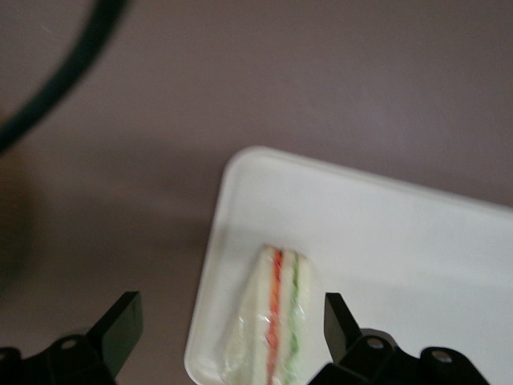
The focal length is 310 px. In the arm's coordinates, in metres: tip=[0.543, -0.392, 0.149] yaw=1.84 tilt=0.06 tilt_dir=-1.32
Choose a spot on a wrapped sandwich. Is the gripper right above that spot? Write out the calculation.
Wrapped sandwich: pixel (273, 320)
Going straight down, the gripper lands at: (254, 225)
Gap right in the picture ≈ 0.019 m
Gap up in the picture ≈ -0.097 m
Picture right, in the arm's axes = (cos(yaw), sin(yaw)) = (cos(1.84), sin(1.84)) = (-0.266, 0.964)
Picture up, in the arm's axes = (-sin(yaw), cos(yaw)) = (-0.964, -0.266)
Move = gap right × picture right + gap up × picture up = 0.019 × (-0.266, 0.964) + (-0.097) × (-0.964, -0.266) = (0.088, 0.044) m
Goal = tip + move = (0.543, -0.392) + (0.088, 0.044) = (0.631, -0.348) m
Length of the move = √(0.088² + 0.044²) = 0.098 m
Lined up (within 0.02 m)? 0.098 ≥ 0.02, so no
